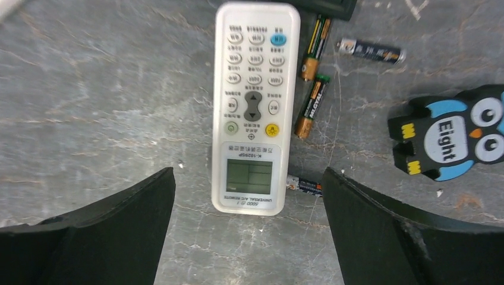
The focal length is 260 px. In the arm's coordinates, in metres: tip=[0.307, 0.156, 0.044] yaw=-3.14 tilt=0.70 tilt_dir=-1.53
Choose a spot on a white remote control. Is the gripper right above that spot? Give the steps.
White remote control: at (256, 25)
Where the gripper would land: (249, 165)
Error right in the image ~ 0.004 m
Error up in the image ~ 0.084 m
Image right, in the arm's axes = (cos(yaw), sin(yaw)) = (cos(-3.14), sin(-3.14)) = (-1.000, -0.002)
Image up, in the arm's axes = (-sin(yaw), cos(yaw)) = (0.002, -1.000)
Move = error right * image right + error up * image up = 0.004 * (-1.000, -0.002) + 0.084 * (0.002, -1.000) = (-0.004, -0.084) m
Target = tip + move = (0.307, 0.156) + (-0.004, -0.084) = (0.303, 0.072) m
Distance to move = sqrt((-0.004)**2 + (-0.084)**2) = 0.084 m
Lined up (within 0.02 m)? 0.084 >= 0.02, so no
